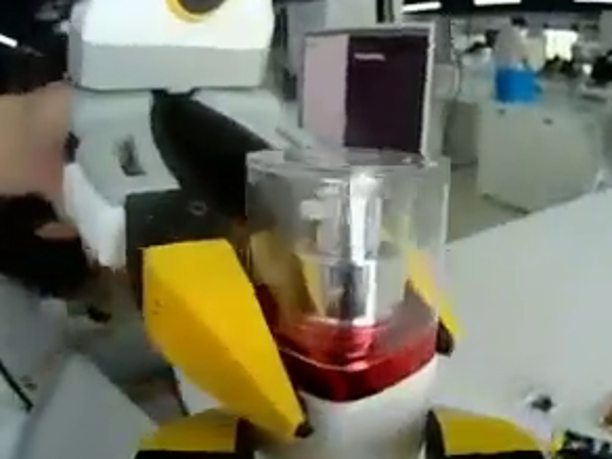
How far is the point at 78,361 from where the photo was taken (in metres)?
0.276

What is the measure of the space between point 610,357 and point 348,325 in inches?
20.29

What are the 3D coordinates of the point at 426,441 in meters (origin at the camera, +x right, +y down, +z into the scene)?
(0.029, 0.053, 0.099)

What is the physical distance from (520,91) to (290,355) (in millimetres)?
3213

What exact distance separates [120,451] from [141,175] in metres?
0.214

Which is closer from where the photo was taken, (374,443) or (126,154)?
(374,443)

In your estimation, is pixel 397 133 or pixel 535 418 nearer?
pixel 535 418

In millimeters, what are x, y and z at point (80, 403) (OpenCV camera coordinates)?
(-149, 113, 248)

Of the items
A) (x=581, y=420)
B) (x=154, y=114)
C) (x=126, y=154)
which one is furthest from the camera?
(x=581, y=420)

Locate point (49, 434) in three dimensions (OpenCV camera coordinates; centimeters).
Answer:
(-15.4, 12.1, 21.1)

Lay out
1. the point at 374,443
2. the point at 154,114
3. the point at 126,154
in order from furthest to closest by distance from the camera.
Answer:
the point at 154,114
the point at 126,154
the point at 374,443

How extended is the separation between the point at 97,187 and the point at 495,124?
3099mm

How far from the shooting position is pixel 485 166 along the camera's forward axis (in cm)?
298.2

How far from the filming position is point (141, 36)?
0.137 meters

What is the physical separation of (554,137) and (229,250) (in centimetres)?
279.6

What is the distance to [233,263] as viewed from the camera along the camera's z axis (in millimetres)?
100

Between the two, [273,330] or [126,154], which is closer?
[273,330]

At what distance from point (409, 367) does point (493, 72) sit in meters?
3.411

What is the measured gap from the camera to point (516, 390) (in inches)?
16.38

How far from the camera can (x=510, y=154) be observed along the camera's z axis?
8.952ft

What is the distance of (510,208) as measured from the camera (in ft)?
9.338

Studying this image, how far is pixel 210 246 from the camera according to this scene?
0.333 feet

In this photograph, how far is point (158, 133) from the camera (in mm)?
142
